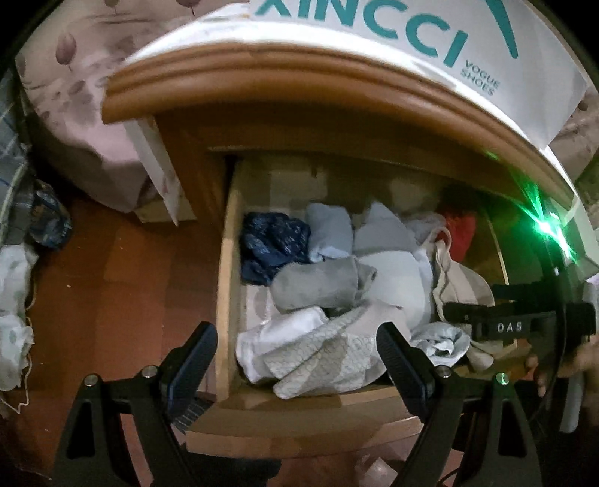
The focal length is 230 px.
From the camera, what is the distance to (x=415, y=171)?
313mm

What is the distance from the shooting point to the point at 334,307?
205 mm

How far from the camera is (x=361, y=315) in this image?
16.5 centimetres

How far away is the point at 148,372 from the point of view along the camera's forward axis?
63mm

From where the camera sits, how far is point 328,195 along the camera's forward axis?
1.112 ft

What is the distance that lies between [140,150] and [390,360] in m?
0.233

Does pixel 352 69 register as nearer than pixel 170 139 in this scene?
Yes

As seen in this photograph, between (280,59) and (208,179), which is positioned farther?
(208,179)

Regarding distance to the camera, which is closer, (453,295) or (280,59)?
(280,59)

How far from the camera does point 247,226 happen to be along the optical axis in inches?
10.27

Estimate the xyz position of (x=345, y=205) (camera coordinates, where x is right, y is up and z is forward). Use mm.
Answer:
(75, 79, 337)

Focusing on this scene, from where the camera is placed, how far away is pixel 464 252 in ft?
0.946

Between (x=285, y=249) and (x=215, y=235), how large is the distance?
0.315 ft

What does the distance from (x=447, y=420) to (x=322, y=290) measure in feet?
0.526

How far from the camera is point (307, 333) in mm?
171

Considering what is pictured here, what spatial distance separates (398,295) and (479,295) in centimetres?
12.0

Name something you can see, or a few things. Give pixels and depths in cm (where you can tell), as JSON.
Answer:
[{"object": "white XINCCI shoe box", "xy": [374, 26]}, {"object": "white patterned garment", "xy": [318, 355], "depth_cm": 15.1}, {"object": "red-brown floor", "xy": [112, 281], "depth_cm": 50.5}, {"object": "grey roll", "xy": [318, 284], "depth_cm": 20.3}, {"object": "wooden drawer", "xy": [224, 284], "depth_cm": 20.0}]

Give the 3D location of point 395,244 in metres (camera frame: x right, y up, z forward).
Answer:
(0.116, 0.015, 0.252)
